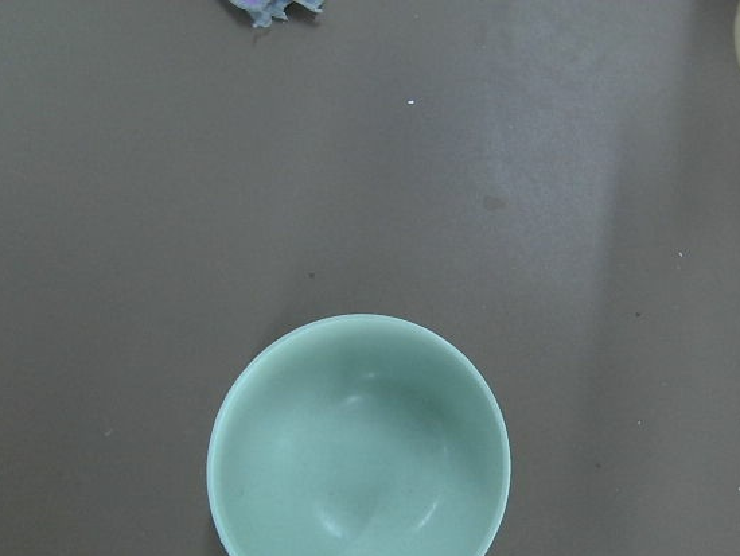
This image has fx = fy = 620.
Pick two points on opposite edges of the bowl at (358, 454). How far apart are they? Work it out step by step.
Physical span ≈ 13.4 cm
Edge pixels: (207, 470), (509, 470)
Apparent span = 509 - 207 = 302 px
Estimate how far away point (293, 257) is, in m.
0.355
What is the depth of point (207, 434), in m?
0.334
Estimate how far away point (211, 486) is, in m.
0.275
